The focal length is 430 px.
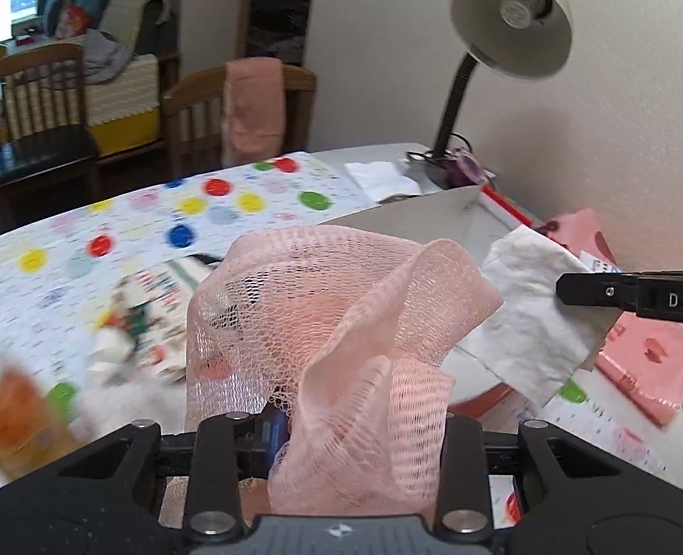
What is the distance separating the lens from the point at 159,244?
49.2cm

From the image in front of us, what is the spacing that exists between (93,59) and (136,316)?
1.57 meters

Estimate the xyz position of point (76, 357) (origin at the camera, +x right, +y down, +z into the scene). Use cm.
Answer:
(-25.6, 7.6, 35.6)

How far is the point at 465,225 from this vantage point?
541 millimetres

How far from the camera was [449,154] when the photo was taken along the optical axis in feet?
2.15

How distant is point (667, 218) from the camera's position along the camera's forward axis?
542mm

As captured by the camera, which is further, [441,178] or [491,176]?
[491,176]

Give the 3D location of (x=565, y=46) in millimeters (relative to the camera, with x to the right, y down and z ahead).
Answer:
(227, -235, 348)

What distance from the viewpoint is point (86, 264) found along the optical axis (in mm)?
446

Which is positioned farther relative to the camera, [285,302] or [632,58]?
[632,58]

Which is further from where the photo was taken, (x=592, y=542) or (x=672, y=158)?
(x=672, y=158)

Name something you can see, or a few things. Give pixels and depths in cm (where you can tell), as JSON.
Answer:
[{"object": "tissue", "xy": [528, 323], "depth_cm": 23.0}, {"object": "pink mesh bath puff", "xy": [344, 346]}, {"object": "box", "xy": [430, 214], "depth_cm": 48.2}, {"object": "orange bottle", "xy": [10, 415], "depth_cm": 16.4}]

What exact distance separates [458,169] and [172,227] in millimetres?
408

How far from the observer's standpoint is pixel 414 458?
3.49 inches

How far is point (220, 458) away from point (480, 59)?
49.3 centimetres

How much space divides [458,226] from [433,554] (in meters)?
0.51

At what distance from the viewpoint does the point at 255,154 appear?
108.7 centimetres

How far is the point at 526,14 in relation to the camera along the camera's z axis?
0.37m
